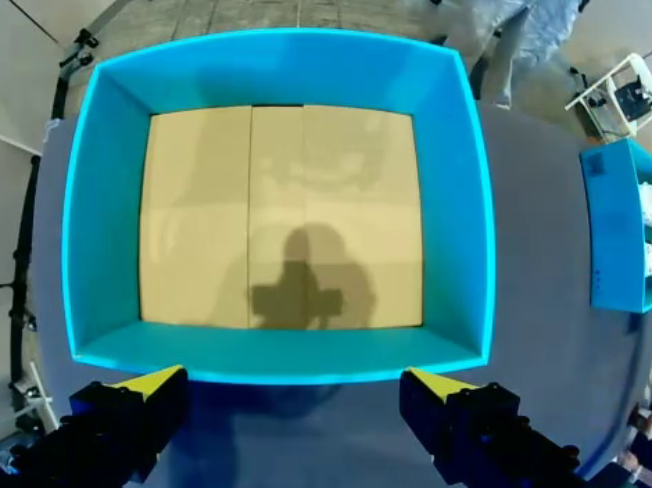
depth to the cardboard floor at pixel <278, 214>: 0.34 metres
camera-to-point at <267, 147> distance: 0.34 metres
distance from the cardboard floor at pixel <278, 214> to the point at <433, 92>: 0.23 metres
